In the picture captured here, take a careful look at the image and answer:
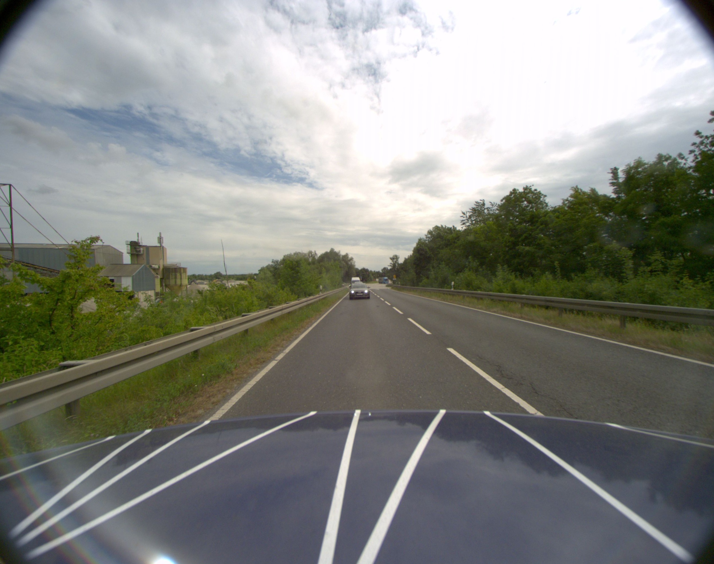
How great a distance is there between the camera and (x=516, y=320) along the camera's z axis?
30.3 ft

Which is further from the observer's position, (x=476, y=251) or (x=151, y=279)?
(x=151, y=279)

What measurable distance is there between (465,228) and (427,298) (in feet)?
71.3

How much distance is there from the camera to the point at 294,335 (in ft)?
25.3

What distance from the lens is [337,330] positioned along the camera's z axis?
8.67m

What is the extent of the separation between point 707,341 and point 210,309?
45.5ft

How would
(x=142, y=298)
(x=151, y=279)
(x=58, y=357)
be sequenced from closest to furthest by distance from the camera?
(x=58, y=357)
(x=142, y=298)
(x=151, y=279)

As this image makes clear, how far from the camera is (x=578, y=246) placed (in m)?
19.0

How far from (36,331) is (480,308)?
1419 cm

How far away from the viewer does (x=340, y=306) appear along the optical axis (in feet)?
55.8

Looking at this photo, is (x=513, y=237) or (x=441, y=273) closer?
(x=513, y=237)

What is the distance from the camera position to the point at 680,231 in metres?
12.9

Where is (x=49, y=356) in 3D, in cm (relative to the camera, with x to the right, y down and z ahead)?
(-506, 118, 411)

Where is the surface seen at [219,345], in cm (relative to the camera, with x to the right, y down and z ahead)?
(-257, 112, 464)

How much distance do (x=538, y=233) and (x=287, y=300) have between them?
21338 mm

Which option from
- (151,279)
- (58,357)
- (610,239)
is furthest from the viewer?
(151,279)

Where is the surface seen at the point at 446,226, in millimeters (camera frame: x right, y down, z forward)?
(17045, -11176, 48313)

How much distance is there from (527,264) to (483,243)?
8.05 metres

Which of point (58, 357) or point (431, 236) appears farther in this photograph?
point (431, 236)

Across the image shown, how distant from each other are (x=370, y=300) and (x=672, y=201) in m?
18.5

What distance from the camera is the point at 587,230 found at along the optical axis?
1722cm

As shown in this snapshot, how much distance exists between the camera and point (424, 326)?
28.8ft

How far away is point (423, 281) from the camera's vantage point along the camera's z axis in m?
31.3
